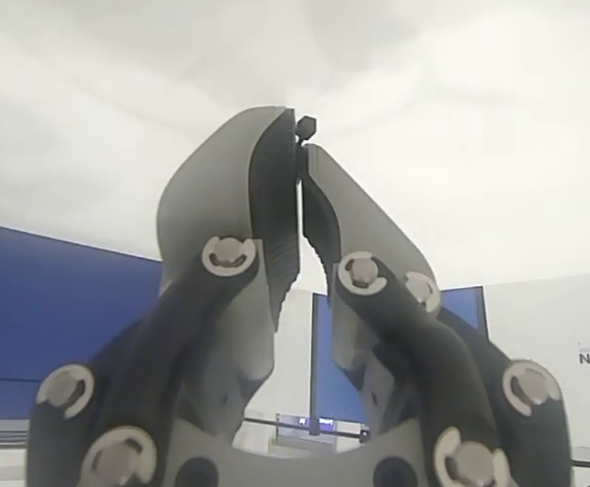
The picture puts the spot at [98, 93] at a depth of 17.4 cm.
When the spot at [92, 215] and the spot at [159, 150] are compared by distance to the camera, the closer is the spot at [159, 150].
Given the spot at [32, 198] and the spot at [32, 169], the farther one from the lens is the spot at [32, 198].
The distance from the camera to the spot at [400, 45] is 13.7 cm.
